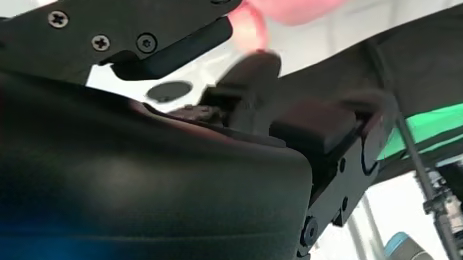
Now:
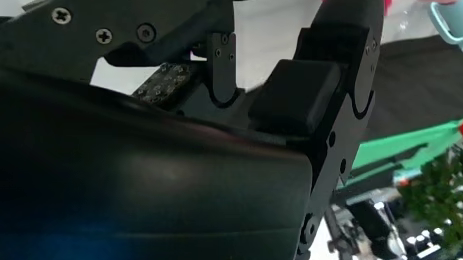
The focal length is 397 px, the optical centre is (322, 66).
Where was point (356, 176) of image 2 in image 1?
[447, 139]
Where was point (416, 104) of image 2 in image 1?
out of view
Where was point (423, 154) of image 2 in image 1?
out of view
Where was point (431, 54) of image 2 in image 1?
out of view
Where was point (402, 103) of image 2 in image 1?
out of view
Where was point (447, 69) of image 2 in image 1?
out of view
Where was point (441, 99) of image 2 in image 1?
out of view
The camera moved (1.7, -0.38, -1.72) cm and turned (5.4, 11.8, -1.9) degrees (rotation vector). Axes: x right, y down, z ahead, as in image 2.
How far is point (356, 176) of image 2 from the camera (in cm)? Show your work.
Match in image 1: (447, 139)
Lens distortion: small
With the camera's turn undone = (447, 139) rotated by (-5.4, -11.8, 1.9) degrees = (360, 177)
Parallax in x = 360 - 356 = 4 px, too small to triangulate
Depth by eye ≈ 128.1 cm
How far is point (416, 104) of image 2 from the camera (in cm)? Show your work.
Match in image 1: out of view, so can't triangulate
Depth by eye ≈ 103.9 cm
